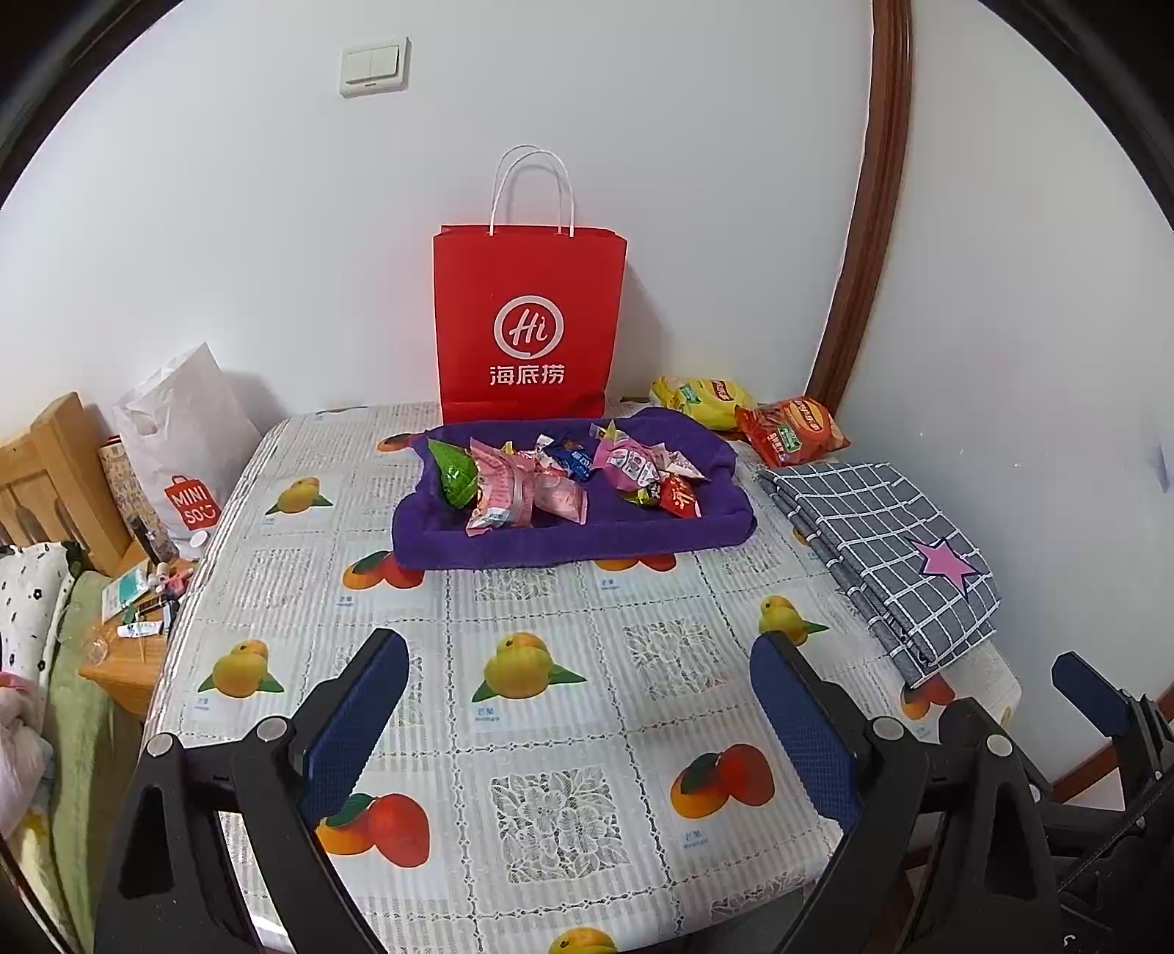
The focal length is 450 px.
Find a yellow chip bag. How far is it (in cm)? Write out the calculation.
Pixel: (711, 402)
Endpoints: (650, 399), (736, 406)
Size in the image = sqrt((736 - 650)^2 + (406 - 399)^2) = 86 px
Real size: about 13.8 cm
Distance from the camera = focal length * real size / size in the image = 450 * 13.8 / 86 = 72.2 cm
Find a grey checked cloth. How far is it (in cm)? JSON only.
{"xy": [910, 571], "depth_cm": 41.8}
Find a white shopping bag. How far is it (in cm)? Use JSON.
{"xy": [205, 432], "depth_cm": 46.1}
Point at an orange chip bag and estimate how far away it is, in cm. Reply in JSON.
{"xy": [797, 428], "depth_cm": 61.3}
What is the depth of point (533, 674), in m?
0.334
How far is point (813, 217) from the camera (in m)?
0.575
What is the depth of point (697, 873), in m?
0.215
